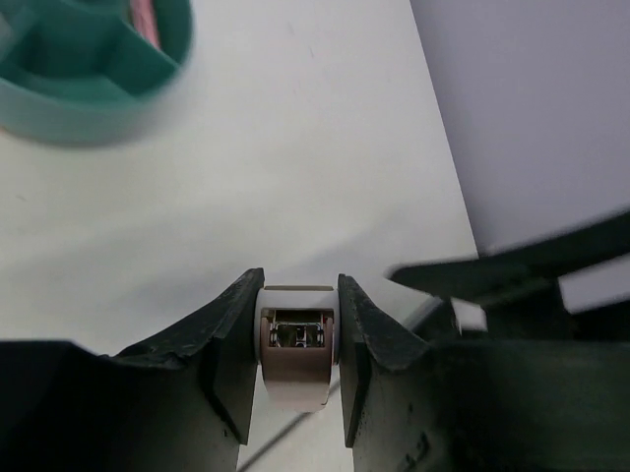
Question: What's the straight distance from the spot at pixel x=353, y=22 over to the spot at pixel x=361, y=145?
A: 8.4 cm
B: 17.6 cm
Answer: B

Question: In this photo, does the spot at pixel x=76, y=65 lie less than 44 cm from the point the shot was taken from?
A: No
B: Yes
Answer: B

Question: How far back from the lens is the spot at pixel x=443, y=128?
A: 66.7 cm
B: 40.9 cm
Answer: A

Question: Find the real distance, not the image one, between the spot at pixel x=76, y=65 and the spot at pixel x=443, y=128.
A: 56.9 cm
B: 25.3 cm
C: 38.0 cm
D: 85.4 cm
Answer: A

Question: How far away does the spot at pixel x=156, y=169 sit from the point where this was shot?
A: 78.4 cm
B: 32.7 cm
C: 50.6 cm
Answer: B

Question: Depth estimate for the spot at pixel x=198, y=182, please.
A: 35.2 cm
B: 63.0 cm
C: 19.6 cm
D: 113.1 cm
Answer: A

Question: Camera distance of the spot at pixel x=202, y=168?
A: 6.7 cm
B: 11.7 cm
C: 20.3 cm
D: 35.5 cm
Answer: D

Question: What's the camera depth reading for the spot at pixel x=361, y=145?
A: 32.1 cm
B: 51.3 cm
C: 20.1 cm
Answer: B

